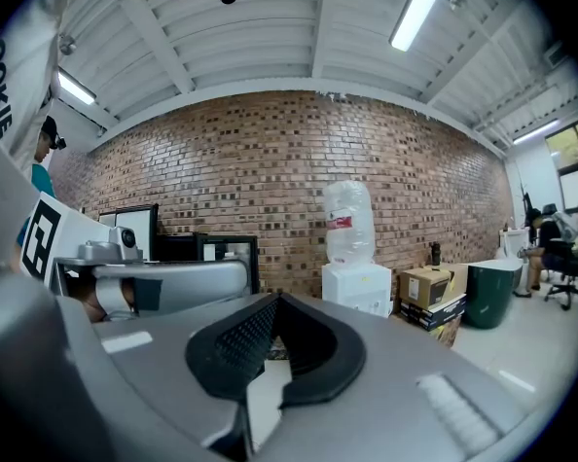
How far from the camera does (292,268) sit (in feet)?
3.410

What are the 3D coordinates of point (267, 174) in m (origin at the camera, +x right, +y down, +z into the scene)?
(-0.163, -0.425, 1.051)

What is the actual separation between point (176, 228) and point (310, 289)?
116.0cm

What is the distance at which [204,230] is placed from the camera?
40.19 inches

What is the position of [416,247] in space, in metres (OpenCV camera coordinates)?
(1.137, 0.158, 1.088)

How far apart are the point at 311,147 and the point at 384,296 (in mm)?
1121

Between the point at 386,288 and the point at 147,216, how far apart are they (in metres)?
1.323

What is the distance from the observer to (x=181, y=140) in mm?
1027

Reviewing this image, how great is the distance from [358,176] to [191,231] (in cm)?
139.6

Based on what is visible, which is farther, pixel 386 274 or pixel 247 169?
pixel 247 169

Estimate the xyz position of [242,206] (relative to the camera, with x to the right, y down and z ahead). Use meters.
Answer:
(-0.339, -0.178, 1.038)

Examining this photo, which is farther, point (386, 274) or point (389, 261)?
point (389, 261)

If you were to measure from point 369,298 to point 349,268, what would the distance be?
6.72 inches

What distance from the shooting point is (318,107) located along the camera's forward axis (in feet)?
3.576

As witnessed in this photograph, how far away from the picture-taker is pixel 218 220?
102.7cm

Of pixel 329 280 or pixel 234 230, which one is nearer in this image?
pixel 329 280

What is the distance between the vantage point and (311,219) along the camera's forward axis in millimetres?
1055

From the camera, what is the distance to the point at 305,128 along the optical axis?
1075mm

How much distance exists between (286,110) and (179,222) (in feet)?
4.366

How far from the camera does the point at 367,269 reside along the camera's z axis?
663mm

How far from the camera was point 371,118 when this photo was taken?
1112 mm
